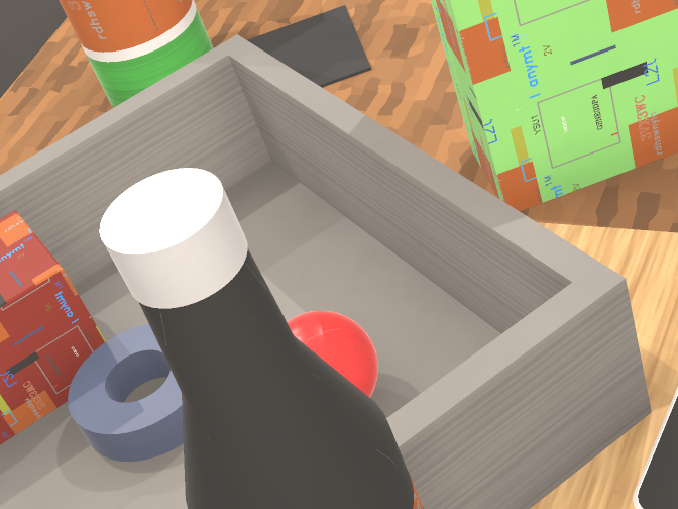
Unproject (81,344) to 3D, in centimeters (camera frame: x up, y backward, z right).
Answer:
(-4.2, -58.6, -12.1)

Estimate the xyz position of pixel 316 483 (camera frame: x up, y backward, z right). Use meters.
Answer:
(-0.058, -0.314, -0.006)

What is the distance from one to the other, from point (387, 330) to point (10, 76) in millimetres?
2284

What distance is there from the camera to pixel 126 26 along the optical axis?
74.7 centimetres

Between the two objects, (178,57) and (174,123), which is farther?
(178,57)

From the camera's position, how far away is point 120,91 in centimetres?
78.2

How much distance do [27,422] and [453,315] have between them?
208mm

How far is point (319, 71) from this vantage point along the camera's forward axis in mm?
761

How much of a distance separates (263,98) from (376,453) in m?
0.347

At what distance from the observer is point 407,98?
2.346 ft

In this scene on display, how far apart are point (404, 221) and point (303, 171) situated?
4.15 inches

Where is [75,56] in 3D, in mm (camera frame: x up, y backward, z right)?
(139, -875, -185)

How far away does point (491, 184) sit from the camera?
0.627 meters

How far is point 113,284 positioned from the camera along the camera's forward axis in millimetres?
655

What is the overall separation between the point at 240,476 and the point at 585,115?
330 mm

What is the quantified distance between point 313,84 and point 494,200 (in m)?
0.144

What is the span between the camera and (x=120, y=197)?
293 mm

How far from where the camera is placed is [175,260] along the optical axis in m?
0.275

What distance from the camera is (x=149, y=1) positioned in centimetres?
74.4
